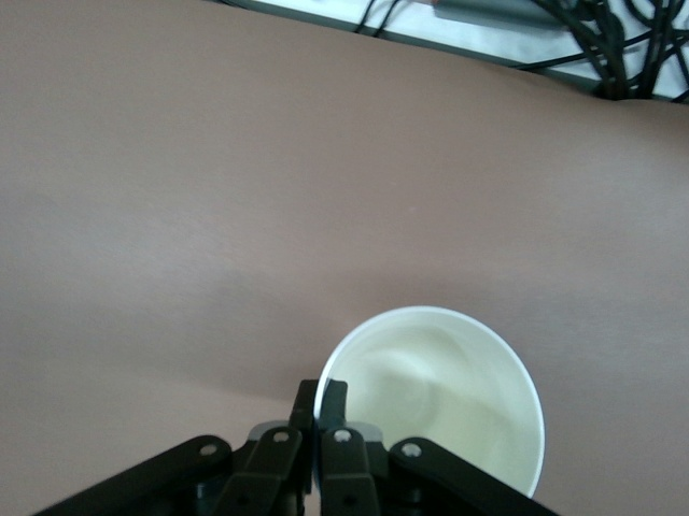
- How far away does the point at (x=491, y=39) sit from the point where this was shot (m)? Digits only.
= 0.303
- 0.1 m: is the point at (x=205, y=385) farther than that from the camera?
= yes
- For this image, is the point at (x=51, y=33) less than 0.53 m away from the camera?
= yes
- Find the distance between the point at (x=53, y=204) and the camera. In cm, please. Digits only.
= 27.5
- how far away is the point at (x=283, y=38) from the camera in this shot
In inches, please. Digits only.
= 11.3
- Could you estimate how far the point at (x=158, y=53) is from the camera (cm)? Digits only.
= 28.2
